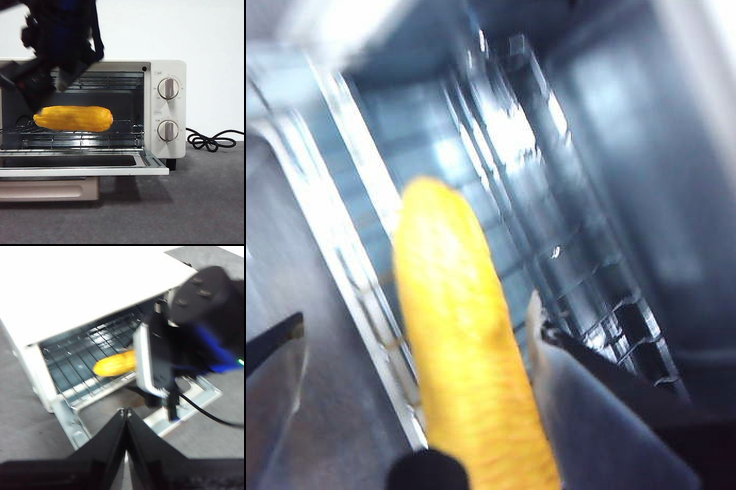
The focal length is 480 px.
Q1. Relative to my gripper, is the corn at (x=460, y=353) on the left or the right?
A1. right

